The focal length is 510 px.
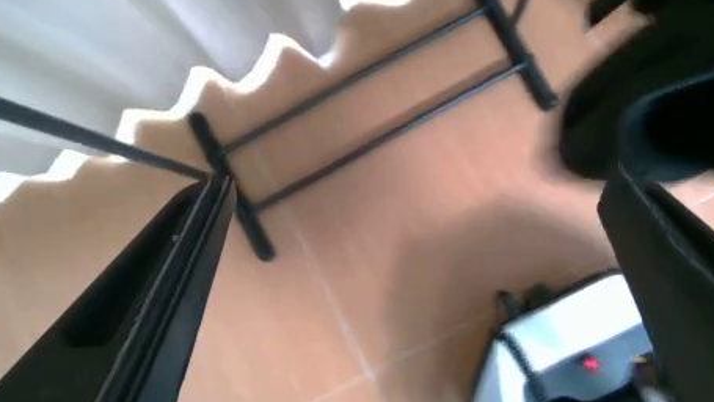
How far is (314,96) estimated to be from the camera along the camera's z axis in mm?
1257

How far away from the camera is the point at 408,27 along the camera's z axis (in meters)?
1.25

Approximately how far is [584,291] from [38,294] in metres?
1.26

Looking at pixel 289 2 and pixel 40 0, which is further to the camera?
pixel 289 2

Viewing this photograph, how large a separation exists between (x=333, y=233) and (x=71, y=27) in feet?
2.15

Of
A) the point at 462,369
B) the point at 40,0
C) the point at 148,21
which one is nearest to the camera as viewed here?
the point at 40,0

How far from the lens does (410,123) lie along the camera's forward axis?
1222 mm

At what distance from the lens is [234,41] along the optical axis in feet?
3.67

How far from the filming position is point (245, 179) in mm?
1266

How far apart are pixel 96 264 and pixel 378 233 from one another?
704 millimetres

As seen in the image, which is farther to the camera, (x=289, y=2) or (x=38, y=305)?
(x=38, y=305)

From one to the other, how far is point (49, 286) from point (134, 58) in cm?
64.6

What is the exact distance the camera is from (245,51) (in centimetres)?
118.1

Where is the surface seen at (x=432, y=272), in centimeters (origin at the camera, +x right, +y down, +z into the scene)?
(17.8, 16.5, 119.4)

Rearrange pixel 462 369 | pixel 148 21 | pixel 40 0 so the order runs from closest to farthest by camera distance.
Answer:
pixel 40 0 → pixel 148 21 → pixel 462 369

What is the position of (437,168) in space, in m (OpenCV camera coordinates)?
(0.191, -0.076, 1.214)

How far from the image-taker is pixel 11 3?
0.77m

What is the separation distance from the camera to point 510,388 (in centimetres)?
89.7

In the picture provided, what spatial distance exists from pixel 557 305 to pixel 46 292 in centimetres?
119.6

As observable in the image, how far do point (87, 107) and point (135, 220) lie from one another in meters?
0.30

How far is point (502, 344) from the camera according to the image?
0.91 metres

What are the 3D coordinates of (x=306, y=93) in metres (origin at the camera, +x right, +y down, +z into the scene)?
(-0.118, -0.261, 1.268)
